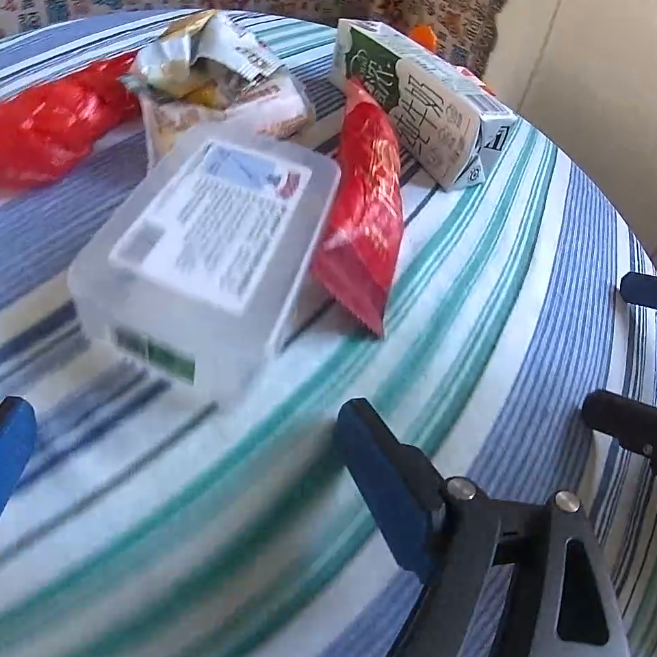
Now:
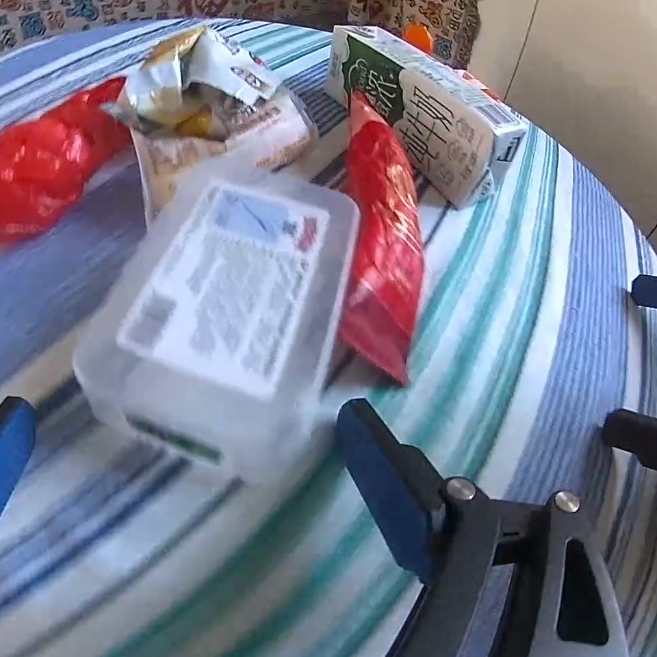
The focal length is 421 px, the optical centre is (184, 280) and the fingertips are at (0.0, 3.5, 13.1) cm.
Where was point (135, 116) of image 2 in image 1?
[145, 85]
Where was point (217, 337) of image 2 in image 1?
[199, 259]
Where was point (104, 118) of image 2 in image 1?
[118, 86]
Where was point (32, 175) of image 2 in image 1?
[49, 128]
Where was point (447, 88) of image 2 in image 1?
[440, 77]
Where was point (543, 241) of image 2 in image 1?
[531, 229]
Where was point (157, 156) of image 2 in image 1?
[162, 119]
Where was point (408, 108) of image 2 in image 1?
[403, 96]
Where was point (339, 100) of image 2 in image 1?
[341, 88]
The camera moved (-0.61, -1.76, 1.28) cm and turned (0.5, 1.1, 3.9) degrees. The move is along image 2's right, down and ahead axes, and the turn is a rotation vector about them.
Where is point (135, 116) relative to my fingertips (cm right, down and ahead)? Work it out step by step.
Match in image 1: (145, 85)
Lens distortion: too large to triangulate
Depth ~ 15.1 cm
Right of the camera ~ -1.9 cm
Down from the camera ~ -6.2 cm
From the fingertips = (right, down, depth) - fingertips = (-1.9, -6.2, 15.1) - (0.0, 3.5, 13.1) = (-1.9, -9.7, 2.0) cm
Between the fingers? no
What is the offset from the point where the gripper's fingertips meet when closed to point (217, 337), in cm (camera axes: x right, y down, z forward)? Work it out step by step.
Match in image 1: (199, 259)
Lens distortion: small
With the camera's turn undone = (199, 259) rotated by (-0.5, -1.1, -3.9) degrees = (190, 262)
Parallax in y = 262 - 337 = -75 px
Pixels from centre = 262 - 280 = -18 px
Depth = (focal length * move down - pixels from centre * move ahead) / parallax = (421 * (-1.76) - (-18) * 1.28) / (-75) = (-740.96 - (-23.04)) / (-75) = -717.92 / (-75) = 9.6 cm
Right of the camera = (x - centre x) * depth / focal length = (217 - 184) * 9.6 / 421 = 0.8 cm
Down from the camera = (y - centre y) * depth / focal length = (337 - 280) * 9.6 / 421 = 1.3 cm
From the fingertips = (right, down, depth) - fingertips = (0.8, 1.3, 9.6) - (0.0, 3.5, 13.1) = (0.8, -2.2, -3.5) cm
Between the fingers? no
